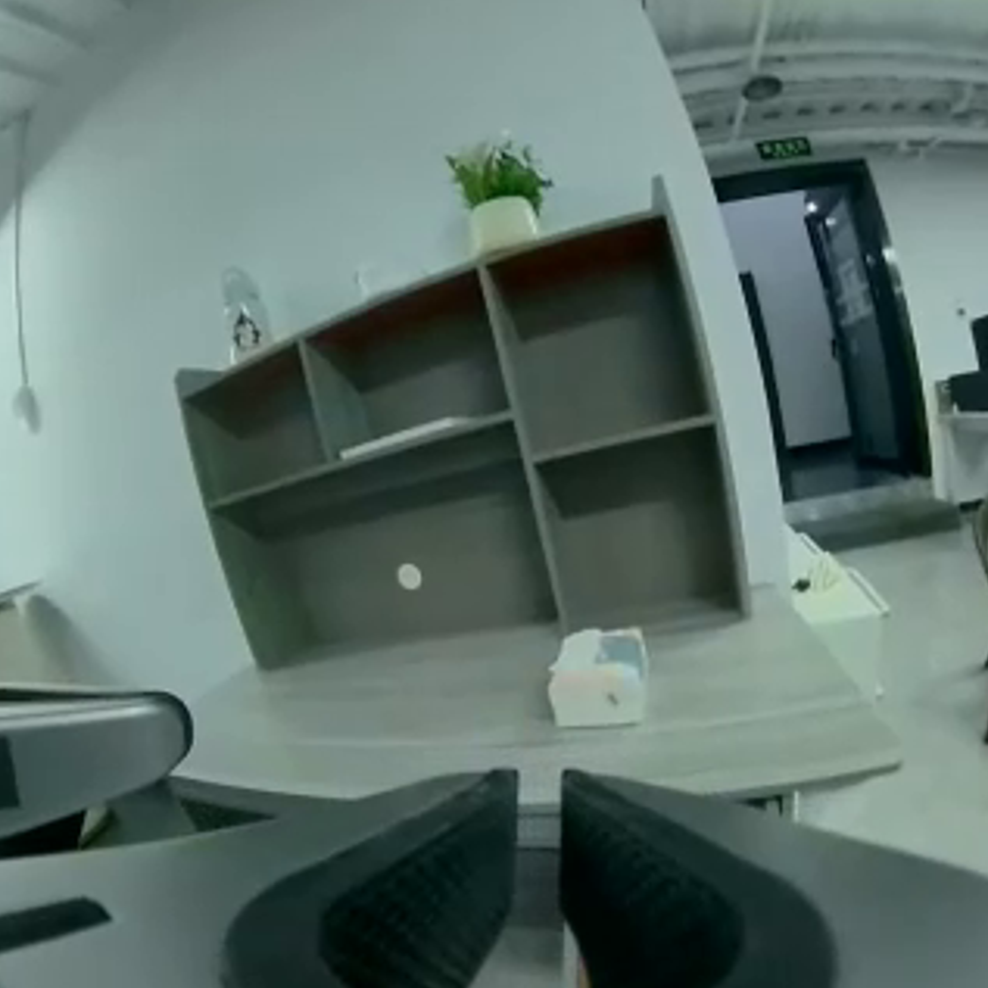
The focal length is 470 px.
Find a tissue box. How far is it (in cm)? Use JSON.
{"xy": [599, 674], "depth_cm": 43.6}
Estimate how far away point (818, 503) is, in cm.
288.1
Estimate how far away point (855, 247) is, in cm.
258.2
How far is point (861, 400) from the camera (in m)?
3.100
